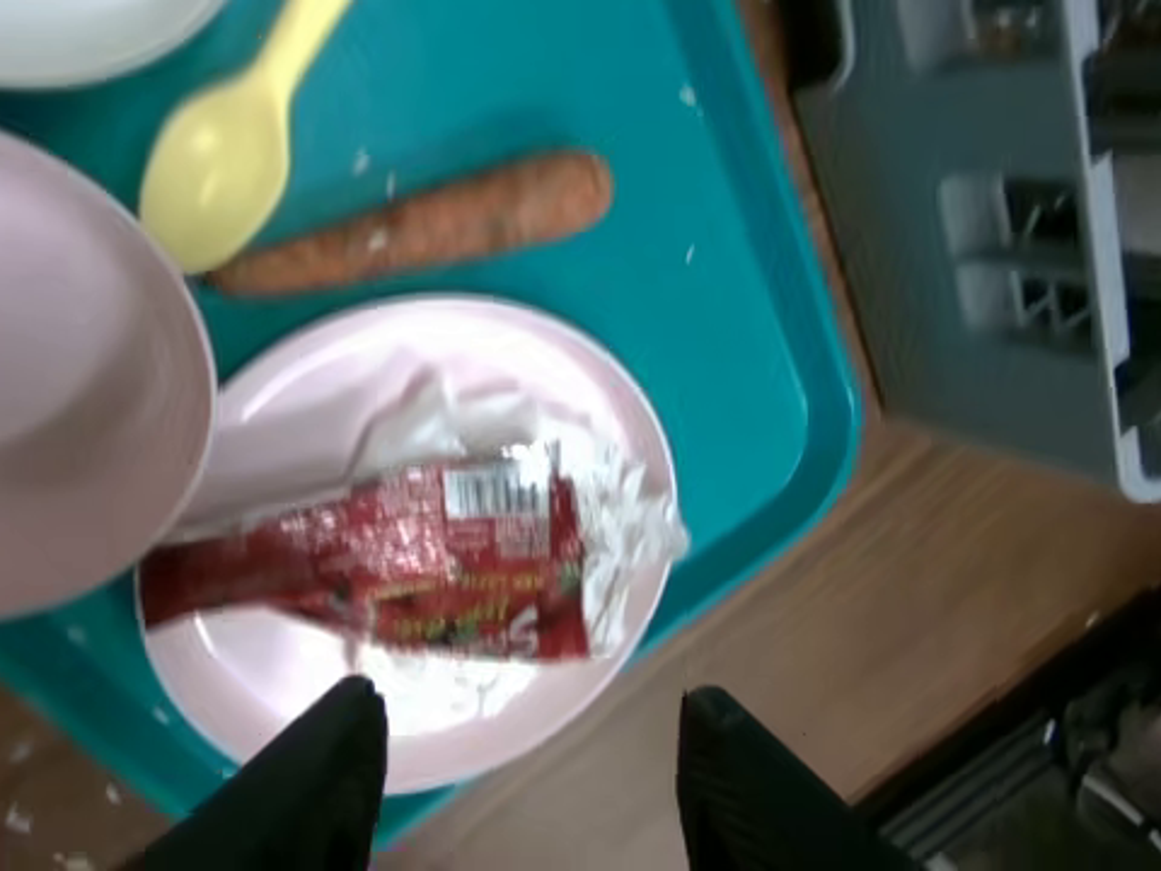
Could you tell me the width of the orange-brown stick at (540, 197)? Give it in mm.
20 mm
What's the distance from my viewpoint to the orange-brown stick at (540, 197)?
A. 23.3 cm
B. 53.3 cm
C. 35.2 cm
A
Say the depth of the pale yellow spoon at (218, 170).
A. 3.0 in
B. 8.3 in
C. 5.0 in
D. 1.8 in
B
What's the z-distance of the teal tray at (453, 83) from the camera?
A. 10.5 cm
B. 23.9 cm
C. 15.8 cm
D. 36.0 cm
B
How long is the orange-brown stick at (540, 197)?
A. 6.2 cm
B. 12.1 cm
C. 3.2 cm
B
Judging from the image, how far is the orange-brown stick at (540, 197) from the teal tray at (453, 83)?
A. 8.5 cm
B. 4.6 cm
B
